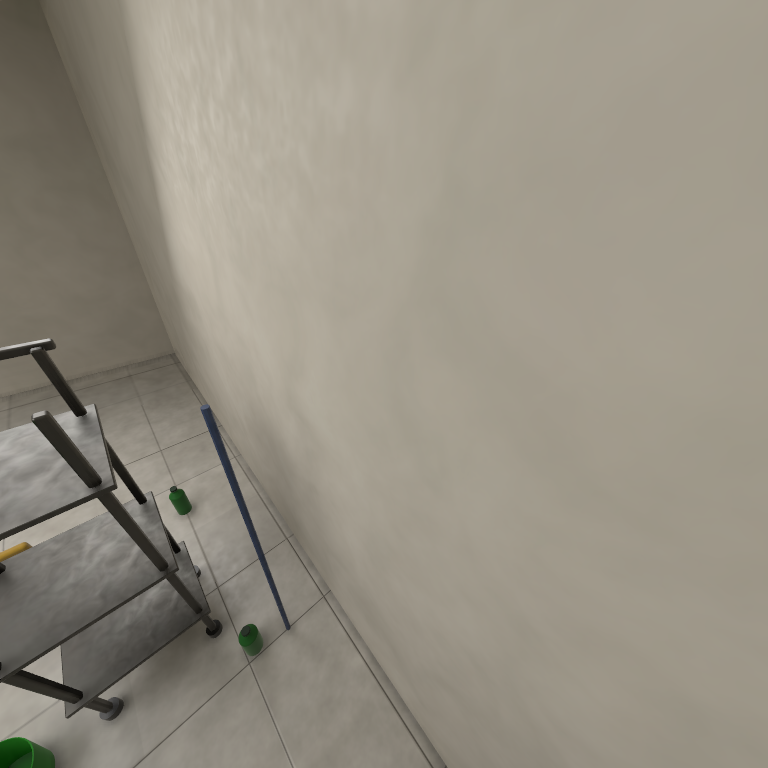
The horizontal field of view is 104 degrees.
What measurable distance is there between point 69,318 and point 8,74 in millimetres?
1803

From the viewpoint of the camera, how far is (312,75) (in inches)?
18.98

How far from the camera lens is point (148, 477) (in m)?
2.330

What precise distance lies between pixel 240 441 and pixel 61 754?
1.581 meters

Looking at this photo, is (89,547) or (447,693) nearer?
(447,693)

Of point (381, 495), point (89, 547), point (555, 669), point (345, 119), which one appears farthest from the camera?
point (89, 547)

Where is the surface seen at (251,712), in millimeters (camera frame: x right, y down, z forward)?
(-625, 1549, 1403)

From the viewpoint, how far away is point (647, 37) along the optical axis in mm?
226

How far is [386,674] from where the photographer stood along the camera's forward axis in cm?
154.0

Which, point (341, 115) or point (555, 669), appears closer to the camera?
point (341, 115)

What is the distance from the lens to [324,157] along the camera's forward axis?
1.734ft

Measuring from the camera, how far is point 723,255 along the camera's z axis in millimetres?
236

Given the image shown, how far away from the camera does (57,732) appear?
4.294 feet

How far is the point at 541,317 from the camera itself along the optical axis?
13.94 inches

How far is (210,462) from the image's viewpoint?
248.7 cm

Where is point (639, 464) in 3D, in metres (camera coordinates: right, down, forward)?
(0.286, 0.090, 0.333)

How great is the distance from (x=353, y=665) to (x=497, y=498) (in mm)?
1694

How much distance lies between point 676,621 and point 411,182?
659mm

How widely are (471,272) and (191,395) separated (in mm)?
3478

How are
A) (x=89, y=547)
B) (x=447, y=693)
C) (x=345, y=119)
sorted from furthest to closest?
(x=89, y=547)
(x=447, y=693)
(x=345, y=119)

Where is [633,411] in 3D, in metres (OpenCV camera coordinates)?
(0.268, 0.029, 0.319)

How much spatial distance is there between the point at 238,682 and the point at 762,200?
7.477 ft

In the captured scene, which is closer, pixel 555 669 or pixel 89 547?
pixel 555 669
